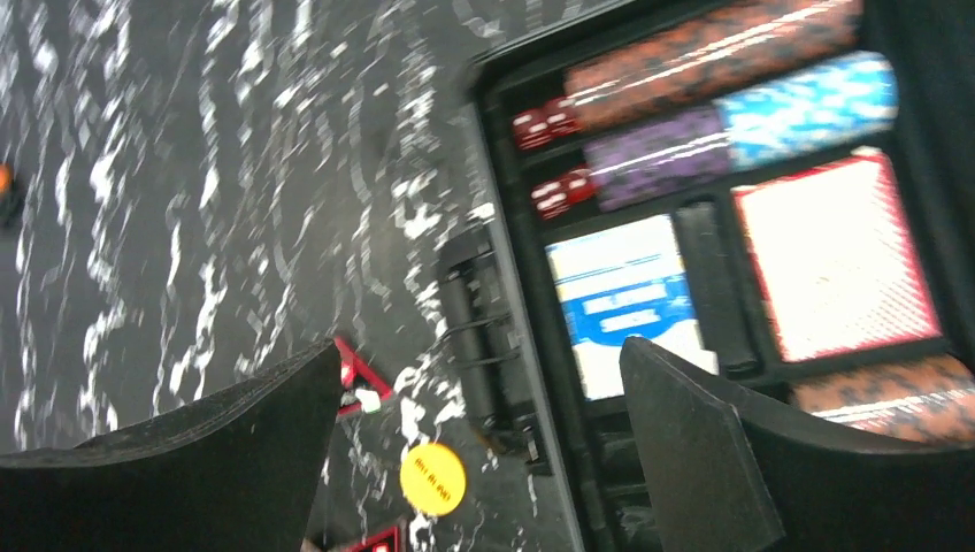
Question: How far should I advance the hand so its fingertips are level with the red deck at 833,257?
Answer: 8.1cm

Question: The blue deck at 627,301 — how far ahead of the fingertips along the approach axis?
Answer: 8.3cm

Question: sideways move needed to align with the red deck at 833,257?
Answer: right by 17.2cm

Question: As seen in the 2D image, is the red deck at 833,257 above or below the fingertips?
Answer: above

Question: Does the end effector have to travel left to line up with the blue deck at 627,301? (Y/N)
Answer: N

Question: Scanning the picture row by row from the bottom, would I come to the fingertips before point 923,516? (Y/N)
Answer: N

